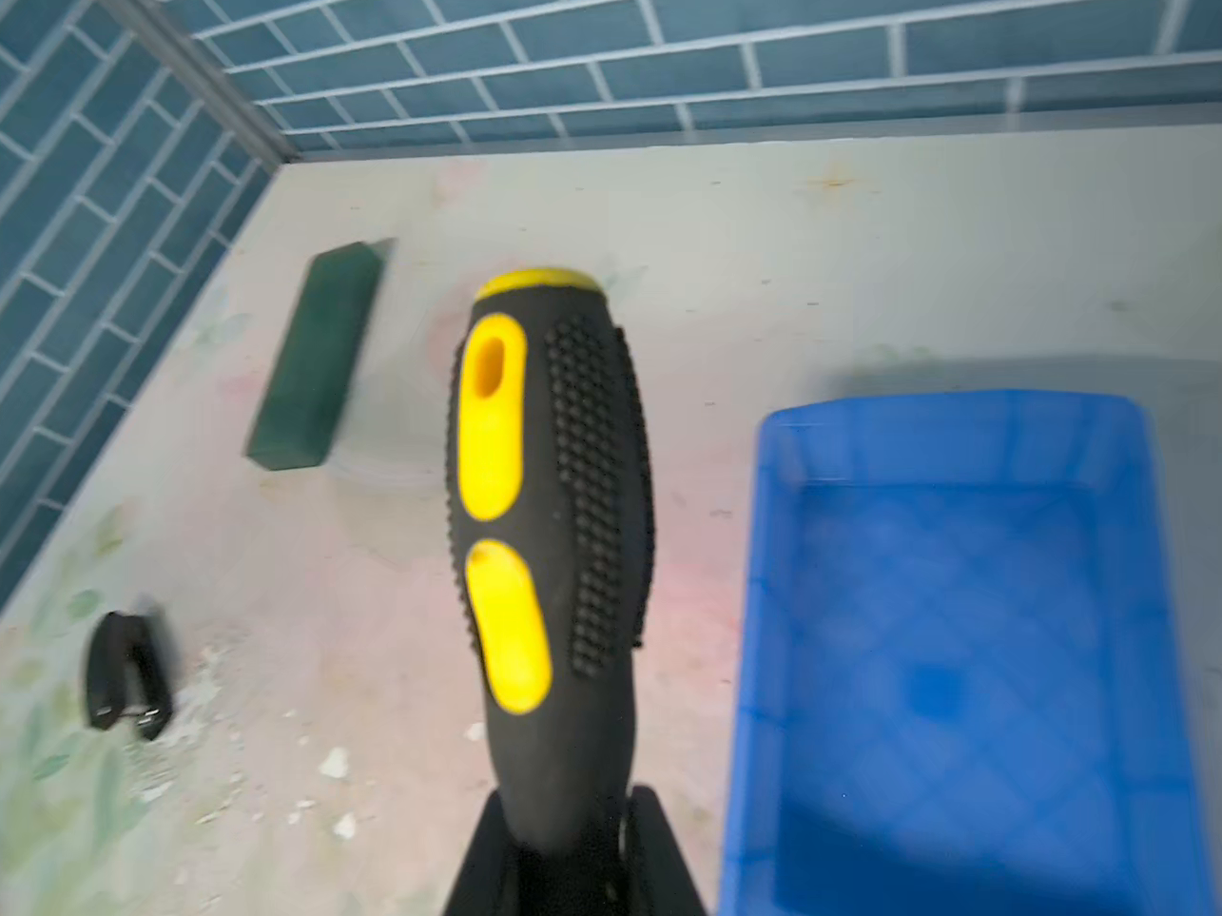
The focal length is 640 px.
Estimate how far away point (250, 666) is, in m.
0.456
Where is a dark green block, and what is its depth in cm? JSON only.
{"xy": [304, 400], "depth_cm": 51.3}
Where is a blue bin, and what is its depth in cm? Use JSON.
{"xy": [963, 821], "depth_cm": 24.6}
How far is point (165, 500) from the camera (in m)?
0.593
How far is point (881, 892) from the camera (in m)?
0.249
